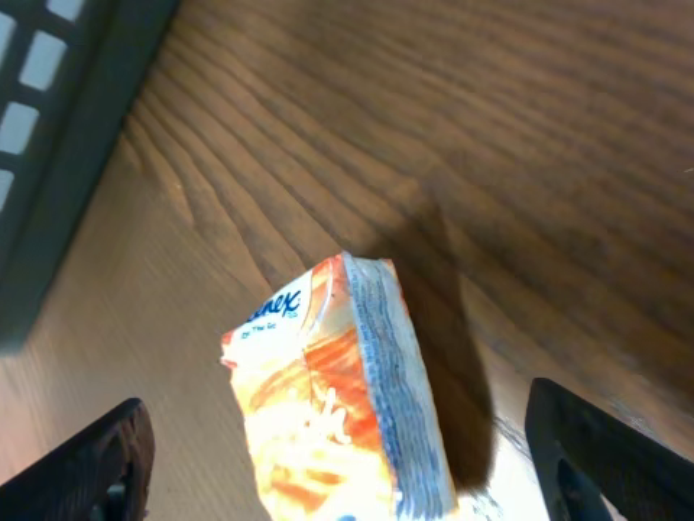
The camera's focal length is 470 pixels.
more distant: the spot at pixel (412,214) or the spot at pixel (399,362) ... The spot at pixel (412,214).
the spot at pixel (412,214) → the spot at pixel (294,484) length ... 87 mm.
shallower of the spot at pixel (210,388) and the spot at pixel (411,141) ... The spot at pixel (411,141).
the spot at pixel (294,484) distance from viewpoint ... 123 mm.
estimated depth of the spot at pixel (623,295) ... 117 mm.
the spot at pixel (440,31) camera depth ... 156 mm.
